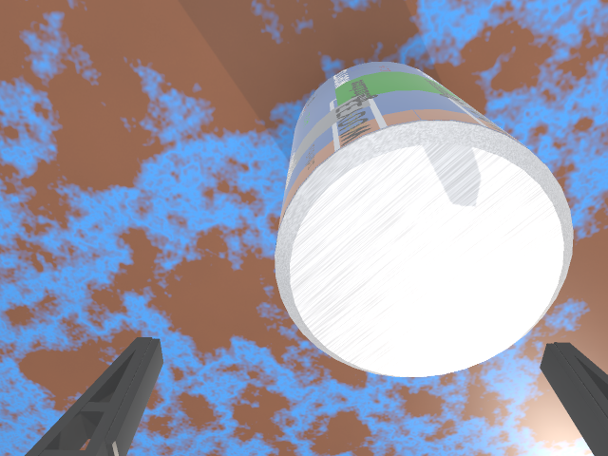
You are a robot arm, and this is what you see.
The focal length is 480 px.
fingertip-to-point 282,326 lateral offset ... left: 2.4 cm
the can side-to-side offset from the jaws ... right: 1.5 cm
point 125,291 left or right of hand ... left
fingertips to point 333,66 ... 13.5 cm
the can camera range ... 11.1 cm
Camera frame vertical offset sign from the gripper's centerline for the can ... up
